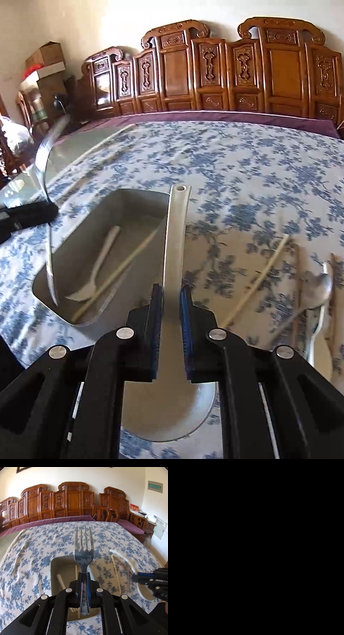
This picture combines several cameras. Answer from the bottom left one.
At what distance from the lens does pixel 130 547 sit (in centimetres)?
44.7

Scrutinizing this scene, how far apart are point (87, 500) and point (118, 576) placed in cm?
131.5

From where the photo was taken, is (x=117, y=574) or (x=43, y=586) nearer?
(x=43, y=586)

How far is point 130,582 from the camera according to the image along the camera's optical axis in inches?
10.21

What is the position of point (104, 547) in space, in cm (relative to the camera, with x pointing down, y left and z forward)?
(-1.7, -11.1, 42.0)

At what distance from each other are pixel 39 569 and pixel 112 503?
1577 mm

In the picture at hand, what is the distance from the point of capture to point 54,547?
39.7cm

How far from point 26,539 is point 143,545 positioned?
1.991 metres

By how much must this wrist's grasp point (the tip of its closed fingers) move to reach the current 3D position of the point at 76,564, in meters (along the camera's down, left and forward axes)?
(0.010, 0.031, 0.181)

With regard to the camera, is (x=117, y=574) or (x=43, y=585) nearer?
(x=43, y=585)

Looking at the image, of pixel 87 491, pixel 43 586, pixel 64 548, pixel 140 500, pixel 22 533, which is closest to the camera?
pixel 43 586

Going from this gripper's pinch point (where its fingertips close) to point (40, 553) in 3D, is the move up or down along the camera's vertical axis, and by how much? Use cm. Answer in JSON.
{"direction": "up", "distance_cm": 3.1}

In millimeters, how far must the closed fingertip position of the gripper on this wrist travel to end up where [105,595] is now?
65

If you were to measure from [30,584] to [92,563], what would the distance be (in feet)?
0.855

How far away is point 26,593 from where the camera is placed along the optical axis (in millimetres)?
194

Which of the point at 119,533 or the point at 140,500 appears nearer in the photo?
the point at 119,533

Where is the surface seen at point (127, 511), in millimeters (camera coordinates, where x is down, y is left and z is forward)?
(-869, -938, 1368)

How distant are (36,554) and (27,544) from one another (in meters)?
0.151

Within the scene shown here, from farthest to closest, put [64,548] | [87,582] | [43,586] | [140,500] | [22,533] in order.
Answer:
[140,500] > [22,533] > [64,548] > [43,586] > [87,582]

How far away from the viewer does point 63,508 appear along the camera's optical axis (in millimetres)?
1147

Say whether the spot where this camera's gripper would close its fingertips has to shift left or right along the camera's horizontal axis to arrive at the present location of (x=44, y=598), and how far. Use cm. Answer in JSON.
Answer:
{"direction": "left", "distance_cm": 3.9}

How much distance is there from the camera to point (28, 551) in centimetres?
35.9

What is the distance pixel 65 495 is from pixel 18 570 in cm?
127.8

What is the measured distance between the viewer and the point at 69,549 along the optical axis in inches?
15.20

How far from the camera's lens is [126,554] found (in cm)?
38.7

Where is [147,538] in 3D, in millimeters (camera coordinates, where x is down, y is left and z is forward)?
(-295, -1430, 1362)

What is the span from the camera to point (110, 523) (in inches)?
30.14
